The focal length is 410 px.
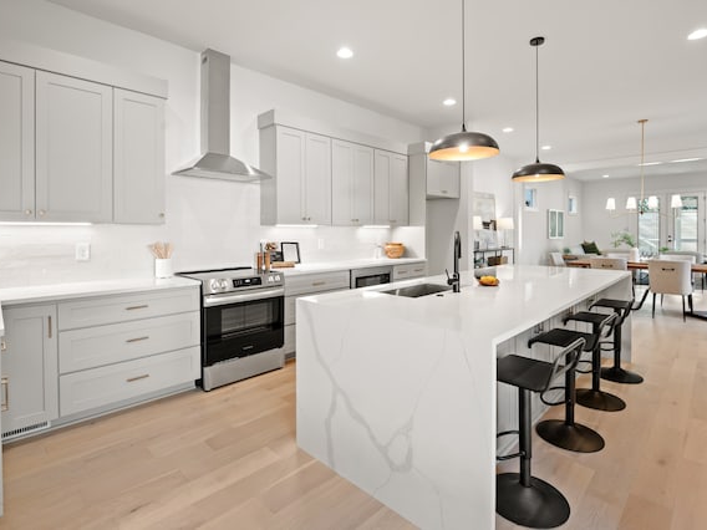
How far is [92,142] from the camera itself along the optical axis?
288cm

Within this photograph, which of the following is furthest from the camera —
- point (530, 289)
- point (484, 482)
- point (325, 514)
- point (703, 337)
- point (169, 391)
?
point (703, 337)

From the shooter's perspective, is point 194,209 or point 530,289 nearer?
point 530,289

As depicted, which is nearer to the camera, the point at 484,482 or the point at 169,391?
the point at 484,482

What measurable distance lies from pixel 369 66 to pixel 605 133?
4.65 m

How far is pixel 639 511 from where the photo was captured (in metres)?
1.80

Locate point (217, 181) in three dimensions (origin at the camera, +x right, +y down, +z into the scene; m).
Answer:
(-1.26, -0.78, 3.85)

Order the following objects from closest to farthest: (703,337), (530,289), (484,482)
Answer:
1. (484,482)
2. (530,289)
3. (703,337)

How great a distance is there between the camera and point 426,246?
596 cm

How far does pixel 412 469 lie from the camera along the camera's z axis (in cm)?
179

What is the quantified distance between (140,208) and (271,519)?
7.80 ft

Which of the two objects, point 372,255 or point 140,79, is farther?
point 372,255

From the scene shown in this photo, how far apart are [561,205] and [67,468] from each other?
11094 millimetres

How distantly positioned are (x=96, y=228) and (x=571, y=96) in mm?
5115

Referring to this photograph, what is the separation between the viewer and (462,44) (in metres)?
3.44

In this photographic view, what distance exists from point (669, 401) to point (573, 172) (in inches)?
306

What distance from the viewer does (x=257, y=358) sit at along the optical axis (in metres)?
3.56

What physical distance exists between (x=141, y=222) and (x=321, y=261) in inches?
83.6

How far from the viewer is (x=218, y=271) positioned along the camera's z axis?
11.9 ft

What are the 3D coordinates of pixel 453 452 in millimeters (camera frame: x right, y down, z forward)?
(399, 745, 1638)

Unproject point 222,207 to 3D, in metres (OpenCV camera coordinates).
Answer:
(-1.23, -0.54, 3.89)

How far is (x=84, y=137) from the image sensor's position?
2.84 metres

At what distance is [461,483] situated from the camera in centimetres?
162
